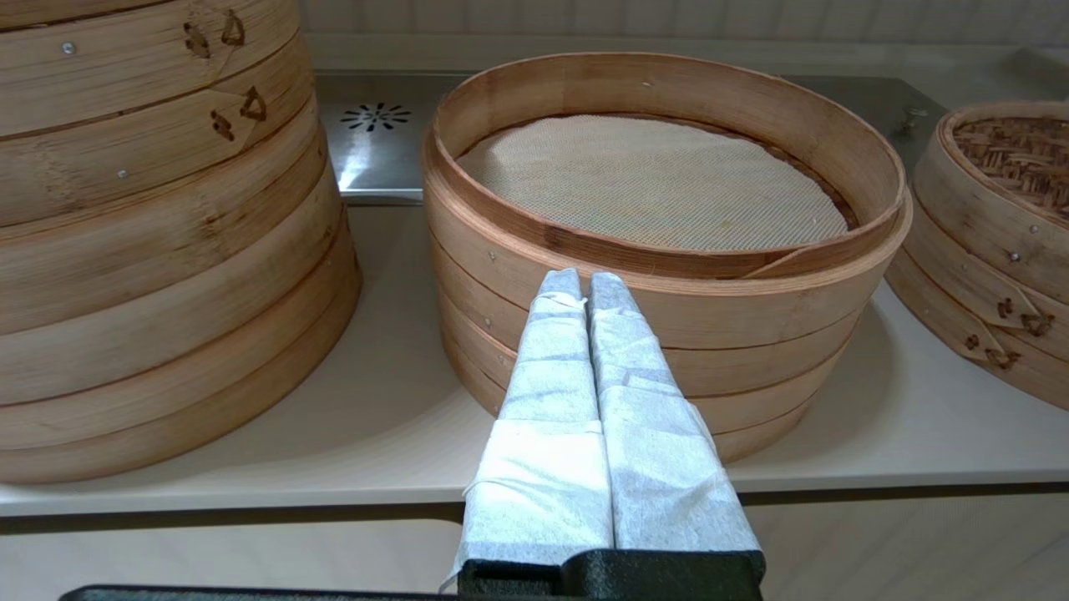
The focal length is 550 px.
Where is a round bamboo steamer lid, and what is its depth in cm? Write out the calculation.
Location: (87, 164)
Endpoints: (143, 108), (168, 181)
Size in pixels = √((168 - 143)² + (181 - 108)²) = 77 px
Actual size ≈ 3.0 cm
Depth = focal length × actual size / size in pixels = 550 × 3.0 / 77 = 21.4 cm
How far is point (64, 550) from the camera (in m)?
0.294
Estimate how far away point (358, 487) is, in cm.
30.1
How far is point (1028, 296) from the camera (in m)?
0.327
